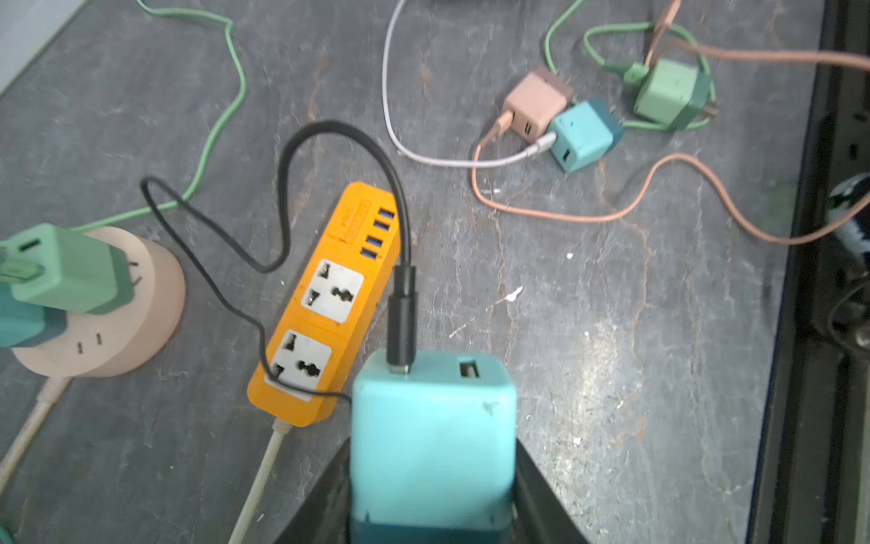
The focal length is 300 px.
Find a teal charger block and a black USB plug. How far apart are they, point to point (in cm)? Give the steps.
Teal charger block: at (433, 433), depth ~ 7.0 cm
Black USB plug: at (402, 320), depth ~ 7.5 cm
Gap across the image ~ 2.5 cm
Depth gap = 7.5 - 7.0 = 0.5 cm
Straight-line distance = sqrt(gap across the image**2 + depth gap**2) = sqrt(2.5**2 + 0.5**2) = 2.5 cm
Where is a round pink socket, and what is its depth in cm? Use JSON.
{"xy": [141, 320], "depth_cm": 20.8}
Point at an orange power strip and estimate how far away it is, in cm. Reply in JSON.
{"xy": [330, 302], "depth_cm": 20.6}
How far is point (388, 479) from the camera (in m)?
0.071
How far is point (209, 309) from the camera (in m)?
0.237
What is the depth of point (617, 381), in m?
0.219
